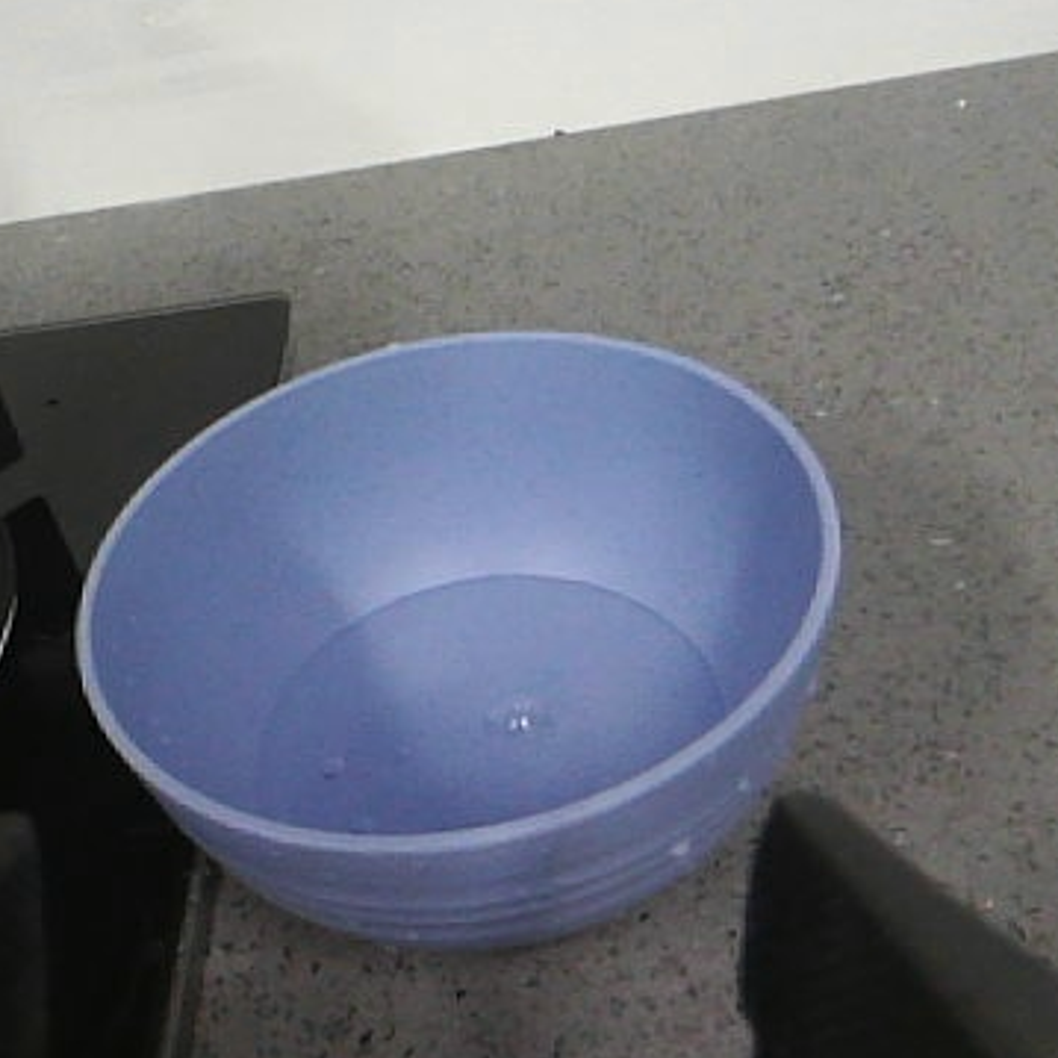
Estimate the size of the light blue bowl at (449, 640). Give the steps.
Physical size ≈ 13.9 cm
Opposite edges: (78, 639), (820, 639)
Size in pixels = 820 - 78 = 742 px
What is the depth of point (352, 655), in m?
0.353
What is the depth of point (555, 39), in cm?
56.7
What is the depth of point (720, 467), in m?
0.309
